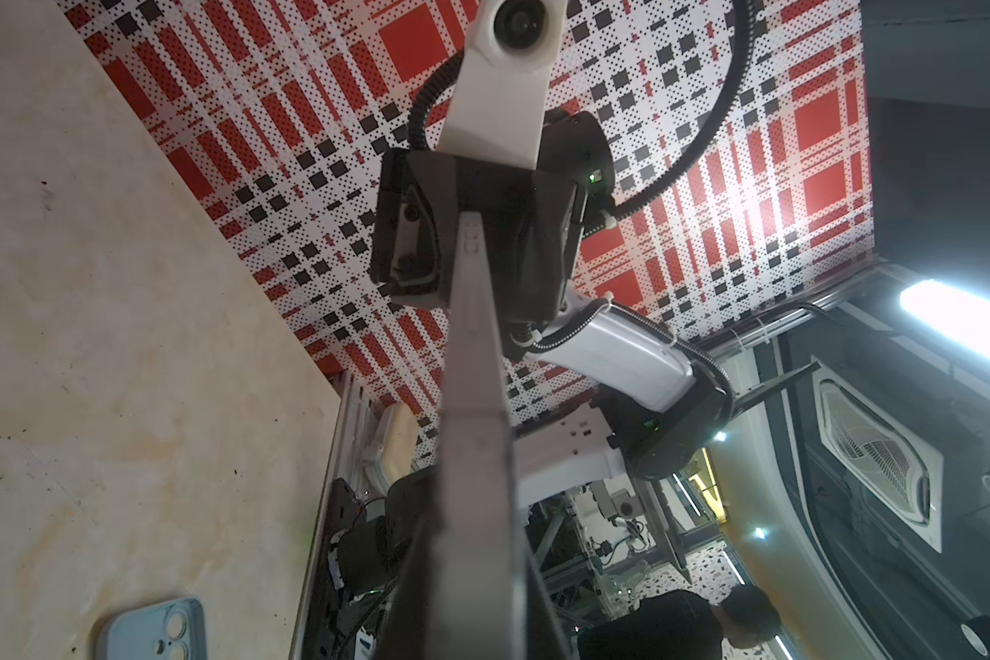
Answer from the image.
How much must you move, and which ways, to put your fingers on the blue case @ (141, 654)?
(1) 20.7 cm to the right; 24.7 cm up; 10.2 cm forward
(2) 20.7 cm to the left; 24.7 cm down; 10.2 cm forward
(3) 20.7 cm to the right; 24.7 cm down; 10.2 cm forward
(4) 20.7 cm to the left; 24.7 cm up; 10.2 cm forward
(2) 20.7 cm to the left; 24.7 cm down; 10.2 cm forward
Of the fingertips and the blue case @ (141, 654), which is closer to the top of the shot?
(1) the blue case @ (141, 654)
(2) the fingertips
(2) the fingertips
